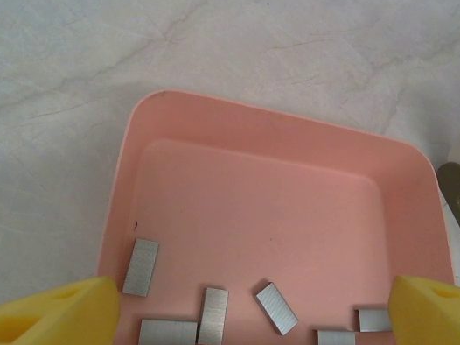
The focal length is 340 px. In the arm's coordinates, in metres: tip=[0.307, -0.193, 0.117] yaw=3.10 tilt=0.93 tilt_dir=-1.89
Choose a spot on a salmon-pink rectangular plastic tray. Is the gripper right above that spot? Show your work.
Salmon-pink rectangular plastic tray: at (253, 196)
Going straight down, the gripper lands at: (186, 307)
Gap right in the picture ≈ 0.035 m
Gap up in the picture ≈ 0.064 m
Picture right, in the arm's axes = (cos(yaw), sin(yaw)) = (cos(3.10), sin(3.10)) = (-0.999, 0.042)
Picture up, in the arm's axes = (-sin(yaw), cos(yaw)) = (-0.042, -0.999)
Move = gap right × picture right + gap up × picture up = 0.035 × (-0.999, 0.042) + 0.064 × (-0.042, -0.999) = (-0.038, -0.062) m
Target = tip + move = (0.307, -0.193) + (-0.038, -0.062) = (0.269, -0.255) m
Distance to move = √((-0.038)² + (-0.062)²) = 0.073 m
Lined up (within 0.02 m)? 0.073 ≥ 0.02, so no
